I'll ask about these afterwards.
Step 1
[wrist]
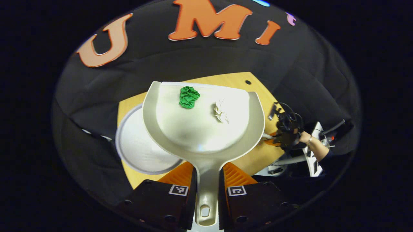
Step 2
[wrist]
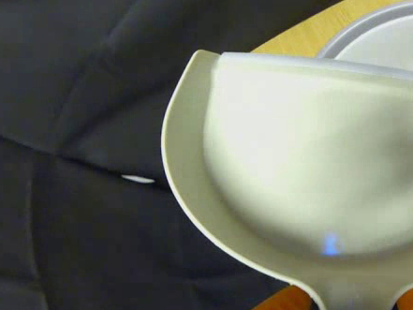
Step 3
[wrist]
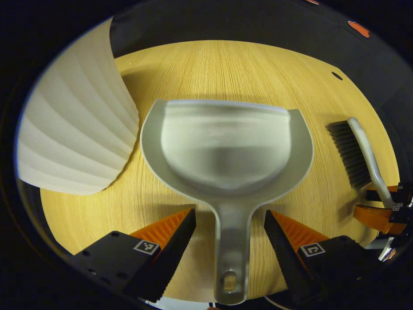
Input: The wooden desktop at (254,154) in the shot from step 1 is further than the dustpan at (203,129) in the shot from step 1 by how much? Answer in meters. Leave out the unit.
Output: 0.319
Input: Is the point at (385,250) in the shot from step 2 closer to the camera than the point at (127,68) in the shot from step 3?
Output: yes
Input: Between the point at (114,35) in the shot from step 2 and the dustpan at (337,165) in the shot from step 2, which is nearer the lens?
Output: dustpan at (337,165) in the shot from step 2
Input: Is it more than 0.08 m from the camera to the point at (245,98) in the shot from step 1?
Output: yes
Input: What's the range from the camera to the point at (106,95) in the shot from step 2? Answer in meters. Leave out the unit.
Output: 0.540
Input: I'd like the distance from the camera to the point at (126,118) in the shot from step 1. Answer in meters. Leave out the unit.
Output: 0.326
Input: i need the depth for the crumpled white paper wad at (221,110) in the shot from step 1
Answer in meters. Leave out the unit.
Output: 0.168
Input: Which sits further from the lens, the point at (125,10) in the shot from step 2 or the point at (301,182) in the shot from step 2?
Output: point at (125,10) in the shot from step 2
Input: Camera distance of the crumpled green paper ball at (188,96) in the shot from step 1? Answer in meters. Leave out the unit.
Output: 0.164
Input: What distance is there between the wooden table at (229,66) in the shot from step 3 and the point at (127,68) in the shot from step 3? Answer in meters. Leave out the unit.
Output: 0.297
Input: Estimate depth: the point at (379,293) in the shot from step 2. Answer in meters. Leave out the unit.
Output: 0.091
